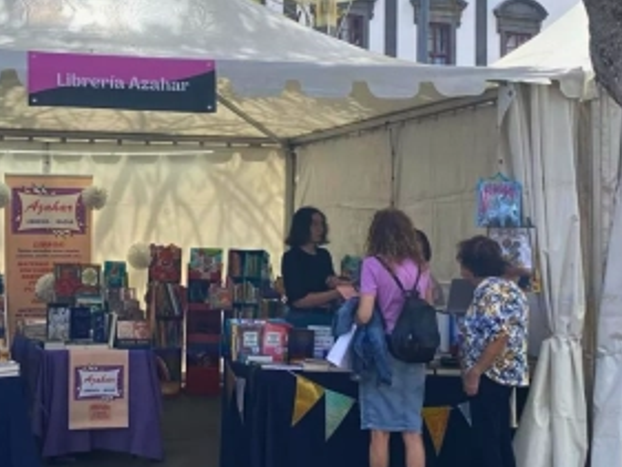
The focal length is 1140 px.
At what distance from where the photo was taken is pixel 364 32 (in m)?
27.5

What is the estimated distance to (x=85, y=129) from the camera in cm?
1044

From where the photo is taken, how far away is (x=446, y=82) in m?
6.40

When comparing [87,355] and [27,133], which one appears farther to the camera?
[27,133]

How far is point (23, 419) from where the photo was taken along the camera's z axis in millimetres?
5960

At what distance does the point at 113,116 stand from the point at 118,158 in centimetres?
99

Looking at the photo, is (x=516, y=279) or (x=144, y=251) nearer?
(x=516, y=279)

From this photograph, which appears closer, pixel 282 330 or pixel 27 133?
pixel 282 330

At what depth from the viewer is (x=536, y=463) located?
6390mm

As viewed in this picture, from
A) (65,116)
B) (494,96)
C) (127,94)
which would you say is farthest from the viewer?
(65,116)

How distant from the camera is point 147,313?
10.7 metres

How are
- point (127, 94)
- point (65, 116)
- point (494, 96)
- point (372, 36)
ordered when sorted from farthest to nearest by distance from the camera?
point (372, 36)
point (65, 116)
point (494, 96)
point (127, 94)

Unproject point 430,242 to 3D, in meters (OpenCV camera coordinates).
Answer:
(0.85, 0.07, 8.50)

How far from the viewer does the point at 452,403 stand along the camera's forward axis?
21.2 ft

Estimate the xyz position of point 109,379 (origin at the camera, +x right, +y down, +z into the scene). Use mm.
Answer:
(-1301, 948, 7304)

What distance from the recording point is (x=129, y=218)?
35.9ft

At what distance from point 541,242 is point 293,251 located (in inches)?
74.2

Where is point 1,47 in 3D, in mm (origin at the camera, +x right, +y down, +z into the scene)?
(-1661, -1005, 6020)

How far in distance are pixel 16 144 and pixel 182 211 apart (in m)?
1.76

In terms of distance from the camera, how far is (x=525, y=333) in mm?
5984

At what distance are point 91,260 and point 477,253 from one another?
5.67m

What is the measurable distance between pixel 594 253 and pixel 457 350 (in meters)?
0.94

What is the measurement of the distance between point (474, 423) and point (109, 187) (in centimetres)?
573
